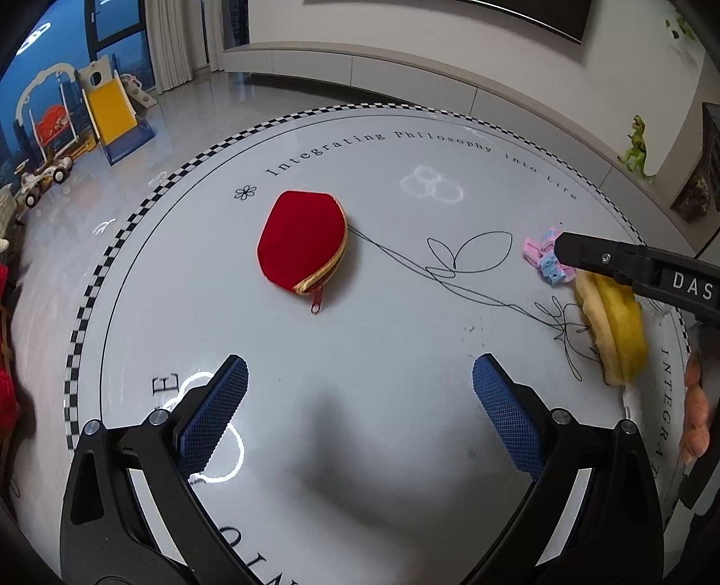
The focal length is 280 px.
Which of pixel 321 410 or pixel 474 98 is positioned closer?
pixel 321 410

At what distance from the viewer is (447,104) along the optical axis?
0.996m

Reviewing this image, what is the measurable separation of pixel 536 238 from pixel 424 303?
16.2 cm

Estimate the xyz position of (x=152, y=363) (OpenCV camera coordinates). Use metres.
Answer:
(-0.149, 0.054, 0.151)

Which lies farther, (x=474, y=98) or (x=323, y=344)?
(x=474, y=98)

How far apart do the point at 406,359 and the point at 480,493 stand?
0.338ft

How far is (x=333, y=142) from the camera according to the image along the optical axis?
0.315m

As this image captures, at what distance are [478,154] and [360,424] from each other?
366 millimetres

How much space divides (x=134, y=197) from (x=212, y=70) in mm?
2659

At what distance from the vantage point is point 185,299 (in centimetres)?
18.2

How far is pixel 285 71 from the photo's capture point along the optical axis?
4.310 feet

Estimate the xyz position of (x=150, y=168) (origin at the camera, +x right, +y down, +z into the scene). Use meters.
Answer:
(-1.060, -0.599, 1.001)

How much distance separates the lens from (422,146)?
329 mm

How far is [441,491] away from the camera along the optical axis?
126 mm

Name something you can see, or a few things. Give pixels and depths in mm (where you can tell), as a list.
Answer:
- round table (405,149): 319 mm
- yellow duster (619,324)
- red pouch (303,241): 180 mm

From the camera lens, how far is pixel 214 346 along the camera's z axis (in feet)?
0.541

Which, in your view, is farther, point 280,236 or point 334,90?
point 334,90

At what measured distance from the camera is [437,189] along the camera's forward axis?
0.900 feet
